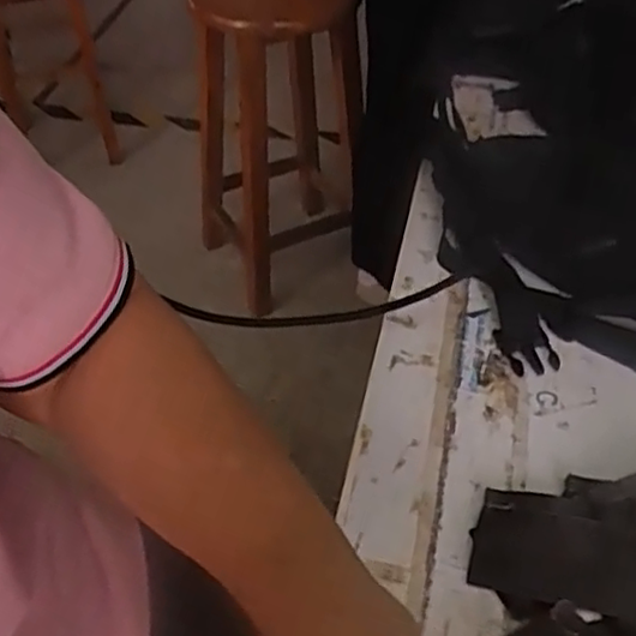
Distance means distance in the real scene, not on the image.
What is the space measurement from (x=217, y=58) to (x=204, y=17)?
3.23 inches

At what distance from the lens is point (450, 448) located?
439 mm

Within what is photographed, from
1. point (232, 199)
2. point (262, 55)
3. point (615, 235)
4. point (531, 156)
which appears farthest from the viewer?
point (232, 199)

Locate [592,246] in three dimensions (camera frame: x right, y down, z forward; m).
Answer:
(0.175, -0.045, 0.502)

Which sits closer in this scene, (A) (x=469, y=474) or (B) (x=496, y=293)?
(A) (x=469, y=474)

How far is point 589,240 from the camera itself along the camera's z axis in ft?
1.65

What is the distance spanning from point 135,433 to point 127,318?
2.14 inches

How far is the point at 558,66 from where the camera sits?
79.3 centimetres

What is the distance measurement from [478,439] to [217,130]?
121.4cm

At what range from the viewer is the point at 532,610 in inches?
14.22

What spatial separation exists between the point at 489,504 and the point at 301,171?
145.7cm

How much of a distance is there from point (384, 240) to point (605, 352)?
1.08m

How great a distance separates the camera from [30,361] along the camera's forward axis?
0.30 metres

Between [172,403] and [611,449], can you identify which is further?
[611,449]

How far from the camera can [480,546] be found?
387mm

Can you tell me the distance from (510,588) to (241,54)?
1161 mm

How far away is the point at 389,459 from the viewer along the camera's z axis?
43.7 centimetres

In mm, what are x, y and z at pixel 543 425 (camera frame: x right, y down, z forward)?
(130, 62, 451)

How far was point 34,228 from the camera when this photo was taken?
287mm

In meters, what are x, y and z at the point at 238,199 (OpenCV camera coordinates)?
(-0.180, -0.266, 1.771)

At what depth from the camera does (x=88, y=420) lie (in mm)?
301

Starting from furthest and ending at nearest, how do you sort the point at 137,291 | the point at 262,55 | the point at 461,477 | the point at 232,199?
the point at 232,199 > the point at 262,55 > the point at 461,477 > the point at 137,291

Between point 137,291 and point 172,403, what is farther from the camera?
point 137,291
